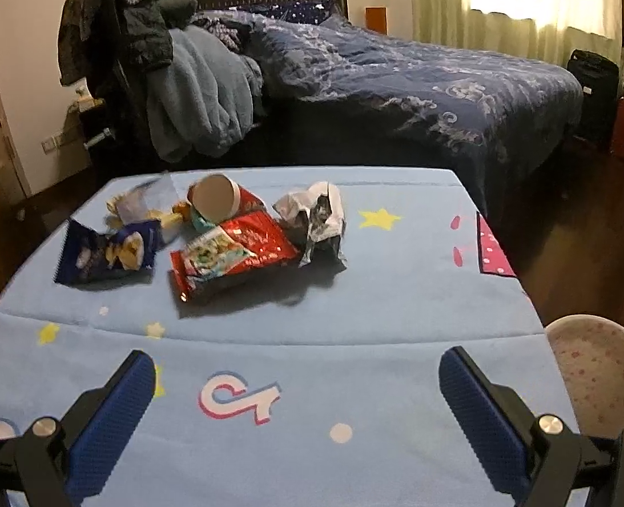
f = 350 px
**Camera distance of the spot at (x=304, y=97), in cm?**
85.1cm.

**depth from camera for the spot at (x=425, y=50)
In cm, please.**
160.3cm.

**Please tell me the depth of the grey-blue fleece at pixel (x=189, y=95) as seen from the camera. In cm, please.**
73.0cm.

**What's the distance to the spot at (x=383, y=29) from the camera position, in cm?**
276.4cm.

**Measure the straight-line distance from the light-blue star-print cloth at pixel (x=241, y=442) to the grey-blue fleece at pixel (x=189, y=95). In cm, please.**
76.8cm.

**How far back from the lens is the light-blue star-print cloth at pixel (x=241, y=442), in cm?**
19.0cm.

